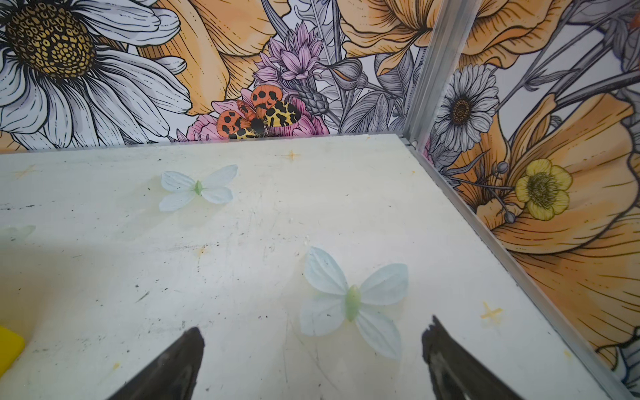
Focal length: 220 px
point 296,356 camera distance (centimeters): 17.3
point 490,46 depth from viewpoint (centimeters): 30.4
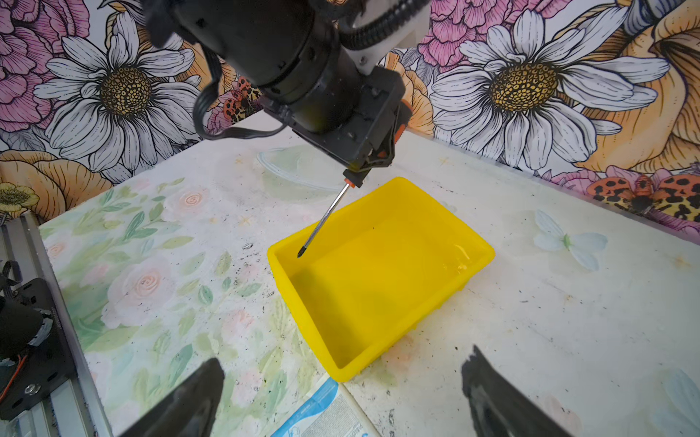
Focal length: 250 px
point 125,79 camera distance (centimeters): 52.2
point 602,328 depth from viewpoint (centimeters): 31.3
